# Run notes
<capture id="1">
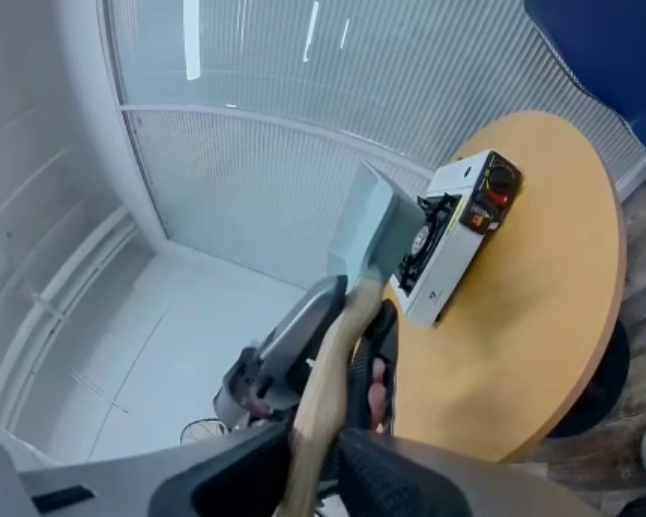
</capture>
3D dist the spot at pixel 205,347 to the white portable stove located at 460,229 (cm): 157
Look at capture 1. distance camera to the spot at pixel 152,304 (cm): 152
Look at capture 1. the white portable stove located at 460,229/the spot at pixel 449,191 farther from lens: spot at pixel 449,191
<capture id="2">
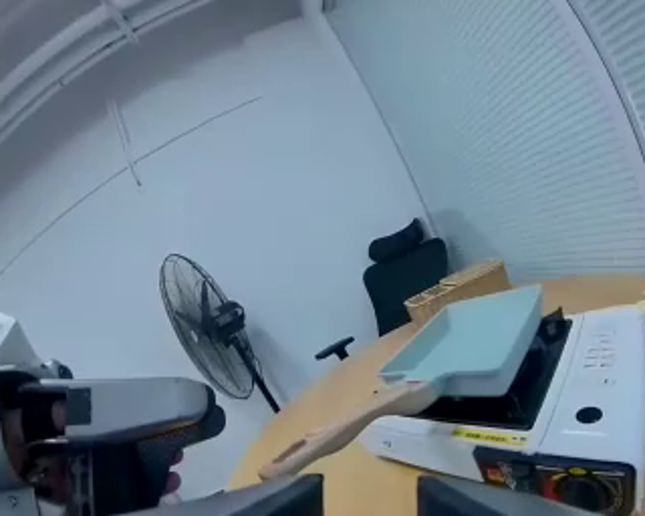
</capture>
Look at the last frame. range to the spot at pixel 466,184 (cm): 102
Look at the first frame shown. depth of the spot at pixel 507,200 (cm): 33
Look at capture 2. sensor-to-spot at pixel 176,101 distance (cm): 169
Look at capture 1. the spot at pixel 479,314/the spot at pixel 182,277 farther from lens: spot at pixel 182,277
